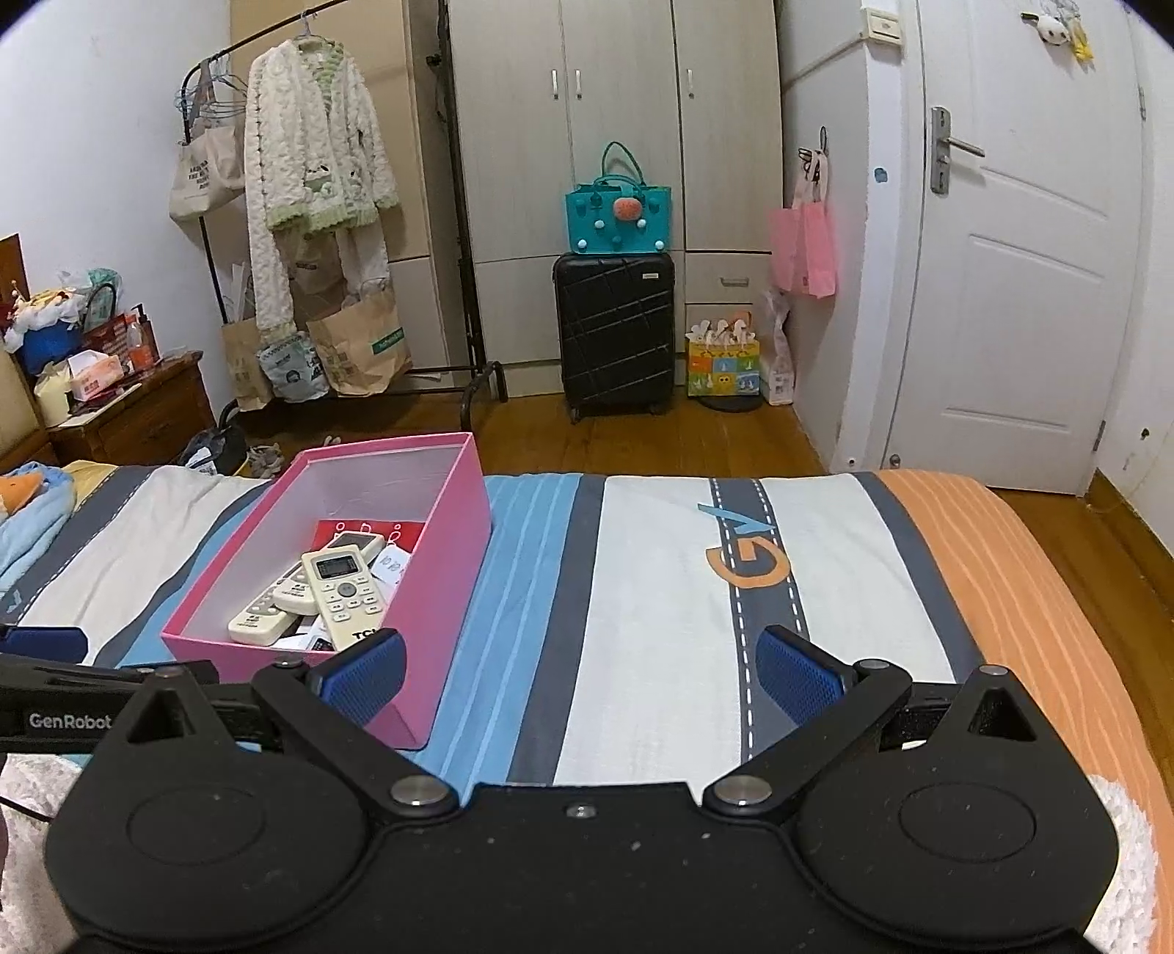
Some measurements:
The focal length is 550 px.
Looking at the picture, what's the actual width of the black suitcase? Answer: 1.1 ft
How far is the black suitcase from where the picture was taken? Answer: 5.2 ft
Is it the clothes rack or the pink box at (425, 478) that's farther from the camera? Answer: the clothes rack
